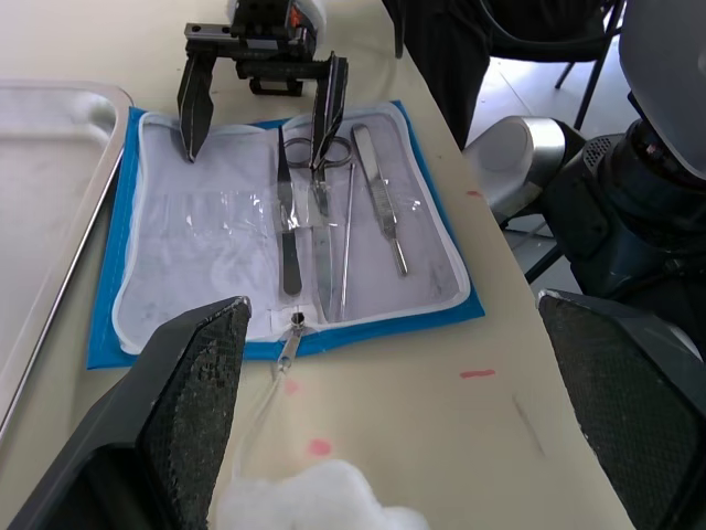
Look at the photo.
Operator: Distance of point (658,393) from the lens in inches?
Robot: 2.5 inches
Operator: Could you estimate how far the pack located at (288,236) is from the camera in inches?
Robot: 9.3 inches
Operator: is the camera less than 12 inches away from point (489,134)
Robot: nope
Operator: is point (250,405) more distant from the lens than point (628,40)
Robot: nope
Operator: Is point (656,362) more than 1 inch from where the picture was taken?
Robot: yep
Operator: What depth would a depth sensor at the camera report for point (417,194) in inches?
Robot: 10.1 inches
